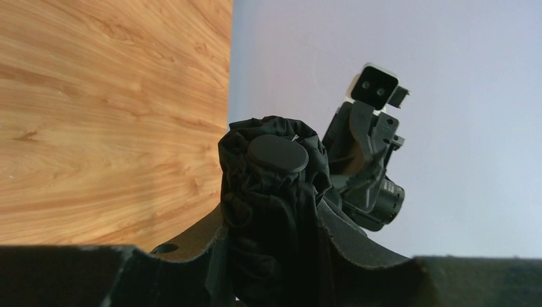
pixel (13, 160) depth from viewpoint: 28 centimetres
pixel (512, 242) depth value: 65 centimetres
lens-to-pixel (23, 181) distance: 29 centimetres
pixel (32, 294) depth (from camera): 3 centimetres
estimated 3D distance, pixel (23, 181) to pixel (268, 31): 71 centimetres
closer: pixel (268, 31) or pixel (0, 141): pixel (0, 141)
